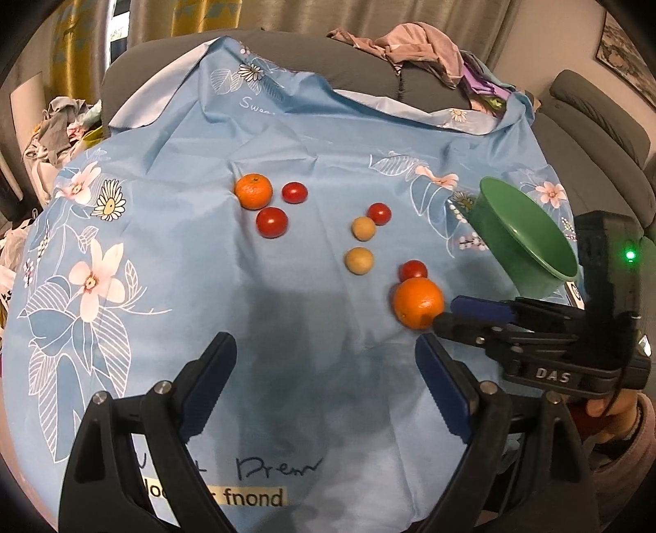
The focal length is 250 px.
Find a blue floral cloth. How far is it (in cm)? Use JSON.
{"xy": [144, 258], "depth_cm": 19.1}
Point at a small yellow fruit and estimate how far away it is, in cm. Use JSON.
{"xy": [358, 260], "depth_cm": 22.9}
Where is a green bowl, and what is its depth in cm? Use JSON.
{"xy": [536, 269], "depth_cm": 21.4}
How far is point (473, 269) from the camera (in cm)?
26.4
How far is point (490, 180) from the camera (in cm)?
31.3
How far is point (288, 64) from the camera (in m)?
0.407
